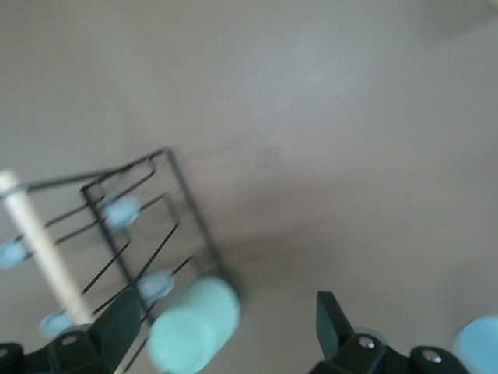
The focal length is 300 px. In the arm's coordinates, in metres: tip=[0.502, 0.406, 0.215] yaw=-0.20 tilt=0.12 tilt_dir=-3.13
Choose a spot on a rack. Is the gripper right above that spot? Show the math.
Rack: at (156, 225)
Where the gripper would land: (261, 210)
Gap right in the picture ≈ -0.140 m
Gap up in the picture ≈ -0.021 m
Picture right, in the arm's axes = (cos(yaw), sin(yaw)) = (cos(-0.20), sin(-0.20)) = (0.980, -0.199)
Picture up, in the arm's axes = (-sin(yaw), cos(yaw)) = (0.199, 0.980)
Move = gap right · picture right + gap up · picture up = -0.140 · (0.980, -0.199) + (-0.021) · (0.199, 0.980) = (-0.141, 0.007) m
Goal = tip + move = (0.502, 0.406) + (-0.141, 0.007) = (0.361, 0.413) m
Length of the move = √((-0.141)² + 0.007²) = 0.141 m
Lined up (within 0.02 m)? 0.141 ≥ 0.02, so no
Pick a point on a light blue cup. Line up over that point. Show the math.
Light blue cup: at (478, 346)
Where the gripper would land: (261, 210)
Gap right in the picture ≈ 0.268 m
Gap up in the picture ≈ -0.166 m
Picture right, in the arm's axes = (cos(yaw), sin(yaw)) = (cos(-0.20), sin(-0.20)) = (0.980, -0.199)
Picture up, in the arm's axes = (-sin(yaw), cos(yaw)) = (0.199, 0.980)
Move = gap right · picture right + gap up · picture up = 0.268 · (0.980, -0.199) + (-0.166) · (0.199, 0.980) = (0.230, -0.216) m
Goal = tip + move = (0.502, 0.406) + (0.230, -0.216) = (0.732, 0.190) m
Length of the move = √(0.230² + (-0.216)²) = 0.316 m
Already lined up (within 0.02 m)? 0.316 ≥ 0.02, so no
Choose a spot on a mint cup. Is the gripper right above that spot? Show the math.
Mint cup: at (194, 322)
Where the gripper would land: (261, 210)
Gap right in the picture ≈ -0.050 m
Gap up in the picture ≈ -0.072 m
Picture right, in the arm's axes = (cos(yaw), sin(yaw)) = (cos(-0.20), sin(-0.20)) = (0.980, -0.199)
Picture up, in the arm's axes = (-sin(yaw), cos(yaw)) = (0.199, 0.980)
Move = gap right · picture right + gap up · picture up = -0.050 · (0.980, -0.199) + (-0.072) · (0.199, 0.980) = (-0.063, -0.061) m
Goal = tip + move = (0.502, 0.406) + (-0.063, -0.061) = (0.439, 0.345) m
Length of the move = √((-0.063)² + (-0.061)²) = 0.088 m
Lined up (within 0.02 m)? 0.088 ≥ 0.02, so no
